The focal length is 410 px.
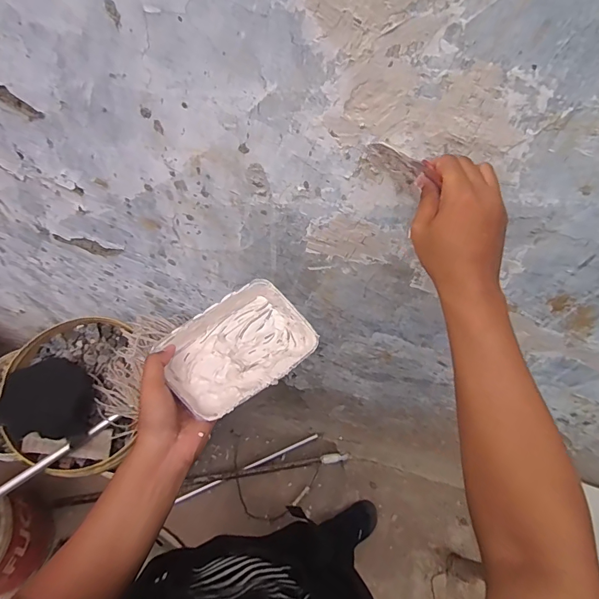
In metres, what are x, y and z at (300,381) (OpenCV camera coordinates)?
(0.002, 0.215, 1.063)

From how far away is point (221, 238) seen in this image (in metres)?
0.648

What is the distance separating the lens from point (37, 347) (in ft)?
2.843

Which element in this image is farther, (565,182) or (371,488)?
(371,488)

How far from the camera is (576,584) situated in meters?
0.277

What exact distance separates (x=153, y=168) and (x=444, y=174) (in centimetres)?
38.9

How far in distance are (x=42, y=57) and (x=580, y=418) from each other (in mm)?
1067

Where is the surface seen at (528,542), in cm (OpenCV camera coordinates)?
(16.8, 17.8, 29.9)

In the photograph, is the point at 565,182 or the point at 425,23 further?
the point at 565,182

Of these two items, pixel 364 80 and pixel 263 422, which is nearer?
pixel 364 80

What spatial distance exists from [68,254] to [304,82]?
0.666m

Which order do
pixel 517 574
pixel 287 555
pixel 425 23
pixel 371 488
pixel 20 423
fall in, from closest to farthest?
pixel 517 574 → pixel 425 23 → pixel 287 555 → pixel 20 423 → pixel 371 488

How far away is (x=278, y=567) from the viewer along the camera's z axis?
447mm

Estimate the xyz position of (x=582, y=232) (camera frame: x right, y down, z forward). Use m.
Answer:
(0.319, -0.076, 0.460)

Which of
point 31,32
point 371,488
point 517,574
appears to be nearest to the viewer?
point 517,574

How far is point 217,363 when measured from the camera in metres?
0.481

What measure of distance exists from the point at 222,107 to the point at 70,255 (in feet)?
1.845

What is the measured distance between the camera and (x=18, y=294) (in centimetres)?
110.6

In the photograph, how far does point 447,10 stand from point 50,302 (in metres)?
1.118

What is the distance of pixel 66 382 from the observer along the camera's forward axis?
2.502 ft

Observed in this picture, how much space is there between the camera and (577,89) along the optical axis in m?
0.342

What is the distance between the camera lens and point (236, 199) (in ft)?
1.843

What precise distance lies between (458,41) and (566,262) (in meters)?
0.310
